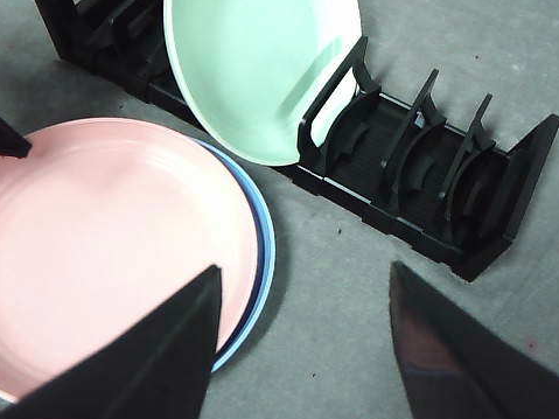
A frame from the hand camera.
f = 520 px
Should a centred tool travel towards or away from the left side of the frame to grab the pink plate at [84, 239]? Answer: towards
If the camera had to face away from the pink plate at [84, 239], which way would it rotate, left or right? Answer: right
